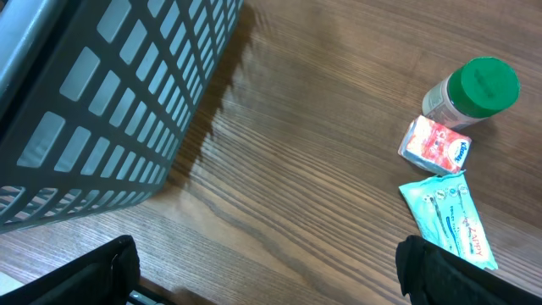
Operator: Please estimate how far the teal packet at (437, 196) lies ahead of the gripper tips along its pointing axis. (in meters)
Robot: 0.203 meters
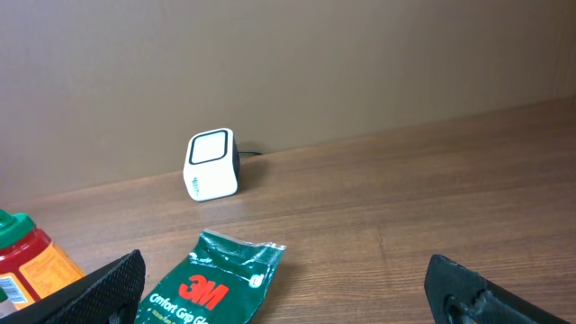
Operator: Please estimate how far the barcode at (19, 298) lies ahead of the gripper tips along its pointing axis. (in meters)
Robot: 0.098 meters
